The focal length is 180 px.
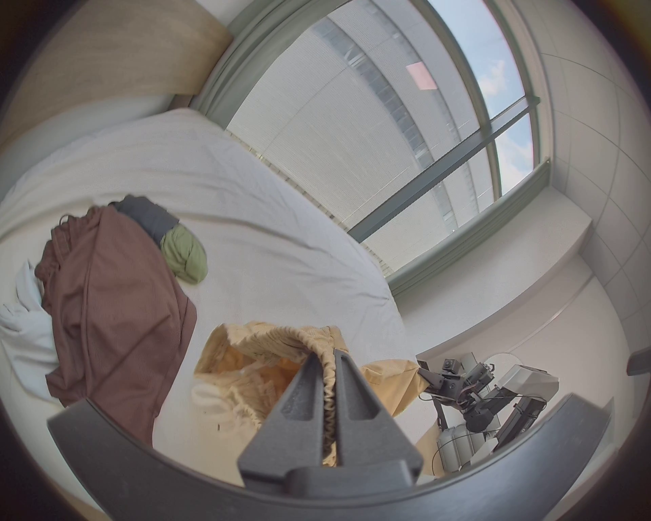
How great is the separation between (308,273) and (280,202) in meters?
0.411

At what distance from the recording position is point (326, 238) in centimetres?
103.2

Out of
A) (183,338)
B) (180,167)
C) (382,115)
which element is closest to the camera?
(183,338)

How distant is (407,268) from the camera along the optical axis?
1.819m

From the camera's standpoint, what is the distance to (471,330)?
1.540 metres

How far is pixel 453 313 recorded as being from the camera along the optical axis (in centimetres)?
163.3

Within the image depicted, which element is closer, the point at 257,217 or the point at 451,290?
the point at 257,217

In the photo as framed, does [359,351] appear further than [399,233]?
No

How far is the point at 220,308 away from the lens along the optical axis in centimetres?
34.5

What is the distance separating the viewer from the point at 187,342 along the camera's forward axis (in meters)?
0.252

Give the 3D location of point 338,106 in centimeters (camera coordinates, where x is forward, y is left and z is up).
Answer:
(92.3, -9.3, 100.7)

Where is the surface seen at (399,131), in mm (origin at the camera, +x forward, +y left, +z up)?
(1071, -562, 961)

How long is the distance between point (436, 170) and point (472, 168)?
44.4 centimetres

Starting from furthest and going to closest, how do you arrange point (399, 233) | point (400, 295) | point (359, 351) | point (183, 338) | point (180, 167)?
point (400, 295), point (399, 233), point (359, 351), point (180, 167), point (183, 338)

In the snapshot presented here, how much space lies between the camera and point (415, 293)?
2.024 meters

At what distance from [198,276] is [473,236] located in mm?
2297

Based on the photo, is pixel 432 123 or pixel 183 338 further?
pixel 432 123

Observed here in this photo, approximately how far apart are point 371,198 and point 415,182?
1.349 ft

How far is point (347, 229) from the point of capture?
166.3 cm

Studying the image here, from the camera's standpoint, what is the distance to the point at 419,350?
1723 millimetres

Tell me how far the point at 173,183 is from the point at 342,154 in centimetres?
111.1

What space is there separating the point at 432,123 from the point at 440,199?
0.687m

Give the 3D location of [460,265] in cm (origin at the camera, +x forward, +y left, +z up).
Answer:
(176.8, -161.6, -5.7)
